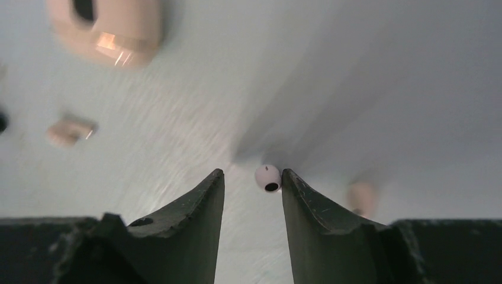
If you swept your gaze across the photo from one side edge to the other, which edge, right or left, should you start from to reach the beige case seen at [109, 29] as early as possible? Answer: left
If a zoomed-in crop is centered on the white earbud seen at [267, 177] and I want it on the beige earbud seen at [68, 130] instead, which way do I slide the crop, right or left? Answer: left
If a person described the white earbud seen at [267, 177] as being to the left of the beige earbud seen at [68, 130] here, did they make an error? Answer: yes
Which of the beige earbud seen at [68, 130] or the white earbud seen at [267, 177] survives longer if the picture is cropped upward from its bottom? Answer: the beige earbud
